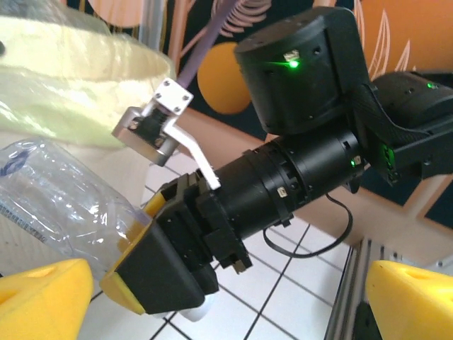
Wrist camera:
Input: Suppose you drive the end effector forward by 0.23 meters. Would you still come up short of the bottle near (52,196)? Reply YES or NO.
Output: NO
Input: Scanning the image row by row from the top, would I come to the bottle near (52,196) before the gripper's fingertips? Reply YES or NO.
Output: YES.
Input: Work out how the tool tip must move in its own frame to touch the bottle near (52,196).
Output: Shift 0.119 meters to the left, 0.027 meters down and 0.092 meters forward.
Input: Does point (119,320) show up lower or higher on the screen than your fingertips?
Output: Point (119,320) is lower in the photo.
